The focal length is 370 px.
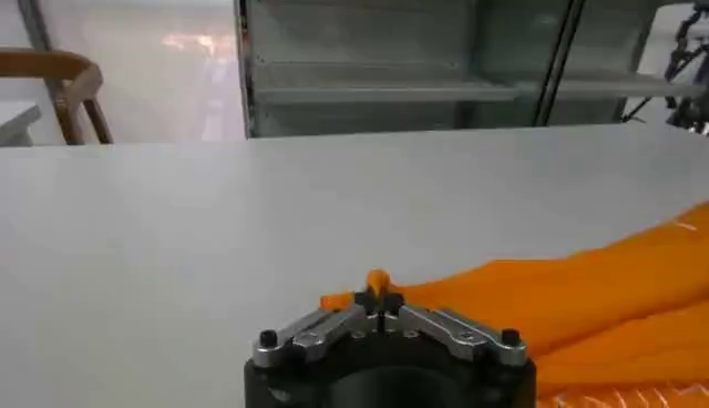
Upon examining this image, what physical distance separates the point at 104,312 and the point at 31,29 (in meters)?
1.579

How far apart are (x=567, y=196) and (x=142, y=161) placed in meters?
0.520

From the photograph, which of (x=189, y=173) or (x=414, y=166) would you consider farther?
(x=414, y=166)

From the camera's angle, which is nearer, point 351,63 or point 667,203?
point 667,203

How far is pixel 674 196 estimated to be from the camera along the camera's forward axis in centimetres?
45.5

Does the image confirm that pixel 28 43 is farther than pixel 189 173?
Yes

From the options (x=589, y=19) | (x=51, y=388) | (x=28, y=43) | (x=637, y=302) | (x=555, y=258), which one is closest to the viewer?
(x=51, y=388)

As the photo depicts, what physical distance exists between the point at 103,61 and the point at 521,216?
1621 millimetres

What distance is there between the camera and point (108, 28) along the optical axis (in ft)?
4.400

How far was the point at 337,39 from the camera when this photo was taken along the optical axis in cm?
136.2

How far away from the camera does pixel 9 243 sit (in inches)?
11.70

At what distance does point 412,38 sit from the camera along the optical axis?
4.720 ft

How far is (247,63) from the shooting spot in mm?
901

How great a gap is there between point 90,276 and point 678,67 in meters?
2.546

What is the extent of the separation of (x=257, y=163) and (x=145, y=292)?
235mm

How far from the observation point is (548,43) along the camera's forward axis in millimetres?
1154

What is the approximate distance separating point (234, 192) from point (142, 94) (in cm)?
138.3

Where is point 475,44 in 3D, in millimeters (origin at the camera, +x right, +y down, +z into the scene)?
(493, -671, 1492)

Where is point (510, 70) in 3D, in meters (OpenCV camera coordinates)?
(0.564, -0.504, 1.328)

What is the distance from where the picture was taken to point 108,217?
33.8 cm

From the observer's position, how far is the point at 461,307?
0.258 meters

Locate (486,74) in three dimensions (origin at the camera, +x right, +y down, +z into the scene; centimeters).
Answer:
(52.1, -53.1, 144.7)

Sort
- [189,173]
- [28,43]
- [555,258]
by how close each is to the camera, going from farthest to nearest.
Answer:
[28,43] → [189,173] → [555,258]
